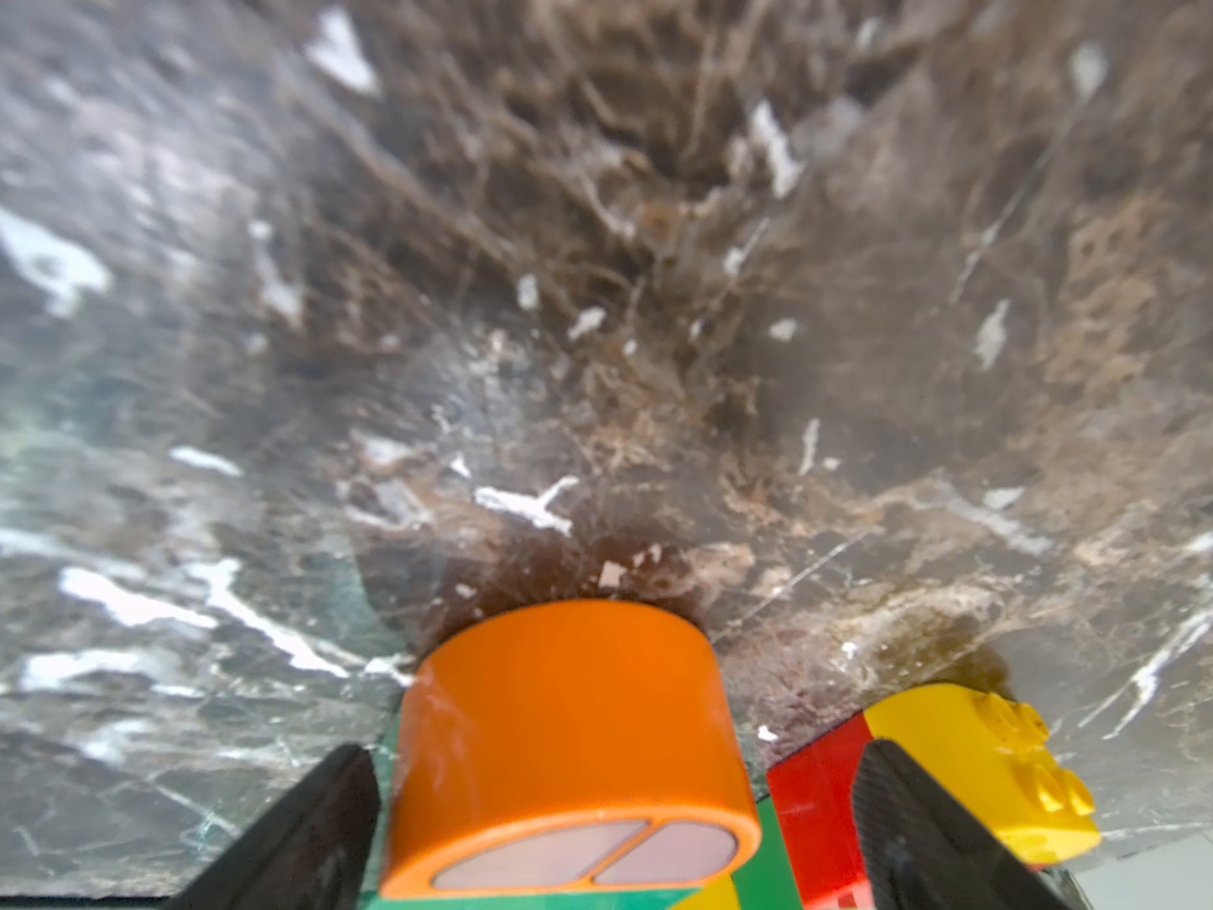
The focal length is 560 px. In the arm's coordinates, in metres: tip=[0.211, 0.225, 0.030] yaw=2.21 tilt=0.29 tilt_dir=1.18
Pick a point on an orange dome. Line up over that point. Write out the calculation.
Orange dome: pixel (561, 736)
Going straight down, the gripper lands at: (619, 774)
Gap right in the image ≈ -0.009 m
Gap up in the image ≈ 0.017 m
Image right, in the arm's axes = (cos(yaw), sin(yaw)) = (cos(2.21), sin(2.21)) = (-0.597, 0.803)
Image up, in the arm's axes = (-sin(yaw), cos(yaw)) = (-0.803, -0.597)
Move = gap right × image right + gap up × image up = -0.009 × (-0.597, 0.803) + 0.017 × (-0.803, -0.597) = (-0.008, -0.017) m
New position = tip + move = (0.211, 0.225) + (-0.008, -0.017) = (0.203, 0.208) m
Length of the move = √((-0.008)² + (-0.017)²) = 0.019 m
Lined up to begin with (within 0.02 m)? 0.019 < 0.02, so yes
